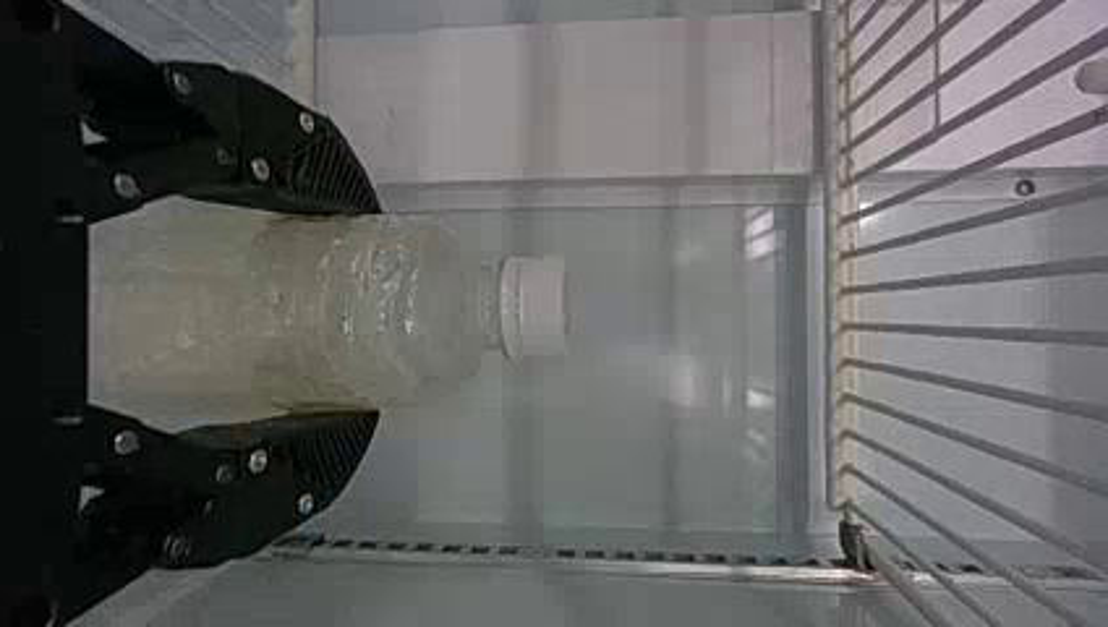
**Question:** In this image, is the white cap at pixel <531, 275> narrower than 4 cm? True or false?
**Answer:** True.

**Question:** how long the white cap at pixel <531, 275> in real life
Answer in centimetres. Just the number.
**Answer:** 2.9

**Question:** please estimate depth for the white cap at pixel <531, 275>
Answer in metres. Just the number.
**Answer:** 0.162

